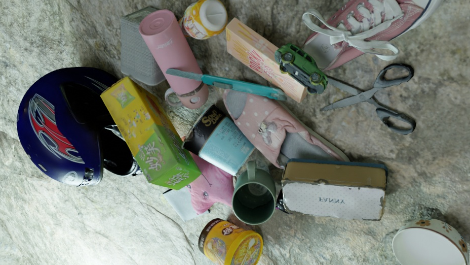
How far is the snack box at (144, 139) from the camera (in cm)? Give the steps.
Edges: (118, 81), (182, 188)
Physical span ≈ 24.9 cm
Span in the image = √((182 − 118)² + (188 − 81)²) = 125 px
Focal length ≈ 460 px
Distance from the camera = focal length × physical span ÷ span in the image = 460 × 24.9 ÷ 125 = 91.6 cm
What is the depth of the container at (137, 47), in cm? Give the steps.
Edges: (145, 7), (152, 86)
Physical span ≈ 15.0 cm
Span in the image = √((152 − 145)² + (86 − 7)²) = 79 px
Distance from the camera = focal length × physical span ÷ span in the image = 460 × 15.0 ÷ 79 = 87.3 cm
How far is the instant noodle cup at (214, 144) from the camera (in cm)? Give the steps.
Edges: (194, 124), (247, 160)
Physical span ≈ 12.5 cm
Span in the image = √((247 − 194)² + (160 − 124)²) = 64 px
Distance from the camera = focal length × physical span ÷ span in the image = 460 × 12.5 ÷ 64 = 89.8 cm
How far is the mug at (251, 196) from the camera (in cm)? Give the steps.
Edges: (254, 161), (254, 225)
Physical span ≈ 12.4 cm
Span in the image = 225 − 161 = 64 px
Distance from the camera = focal length × physical span ÷ span in the image = 460 × 12.4 ÷ 64 = 89.1 cm
